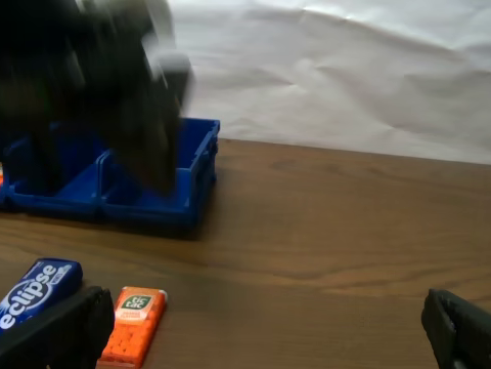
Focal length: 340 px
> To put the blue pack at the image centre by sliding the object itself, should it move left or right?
right
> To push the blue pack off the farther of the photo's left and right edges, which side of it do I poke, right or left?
left
